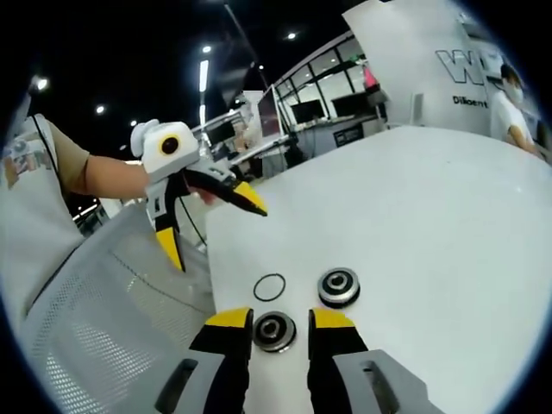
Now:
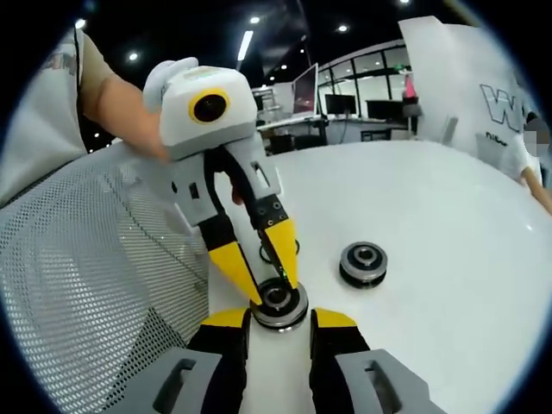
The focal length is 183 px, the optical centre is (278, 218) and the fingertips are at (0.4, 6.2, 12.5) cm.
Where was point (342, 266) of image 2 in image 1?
[321, 295]
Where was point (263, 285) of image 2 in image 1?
[258, 320]
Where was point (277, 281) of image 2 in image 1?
[269, 315]
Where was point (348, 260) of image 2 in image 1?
[324, 289]
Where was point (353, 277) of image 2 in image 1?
[331, 302]
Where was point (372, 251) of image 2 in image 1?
[343, 276]
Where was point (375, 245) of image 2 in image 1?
[346, 268]
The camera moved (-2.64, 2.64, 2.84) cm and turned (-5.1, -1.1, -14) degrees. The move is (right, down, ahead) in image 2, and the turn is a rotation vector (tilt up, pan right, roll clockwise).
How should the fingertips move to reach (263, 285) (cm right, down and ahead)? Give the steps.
Same point in image 1: (258, 320)
Lens distortion: too large to triangulate
Depth ≈ 13.2 cm
Right of the camera ≈ -1.1 cm
Down from the camera ≈ 5.1 cm
From the fingertips = (right, down, depth) - fingertips = (-1.1, 5.1, 13.2) - (0.4, 6.2, 12.5) = (-1.5, -1.1, 0.7) cm
Between the fingers? maybe
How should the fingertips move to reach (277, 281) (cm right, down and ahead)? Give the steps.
Same point in image 1: (269, 315)
Lens distortion: too large to triangulate
Depth ≈ 13.3 cm
Right of the camera ≈ -0.1 cm
Down from the camera ≈ 4.8 cm
From the fingertips = (right, down, depth) - fingertips = (-0.1, 4.8, 13.3) - (0.4, 6.2, 12.5) = (-0.5, -1.4, 0.8) cm
Between the fingers? maybe
